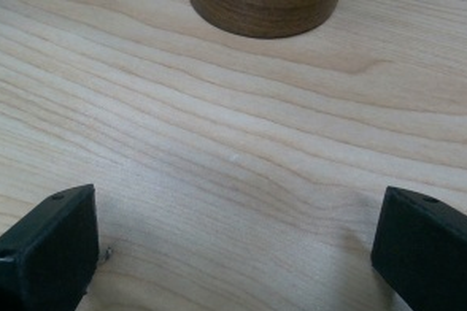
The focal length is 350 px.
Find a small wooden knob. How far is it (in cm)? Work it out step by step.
Pixel: (261, 19)
Opposite edges: (207, 19), (324, 19)
Size in pixels = 324 - 207 = 117 px
Physical size: about 4.9 cm
Distance from the camera = focal length * physical size / size in pixels = 350 * 4.9 / 117 = 14.7 cm
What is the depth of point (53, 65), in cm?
13.7
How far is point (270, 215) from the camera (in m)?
0.107
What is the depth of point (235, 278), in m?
0.098
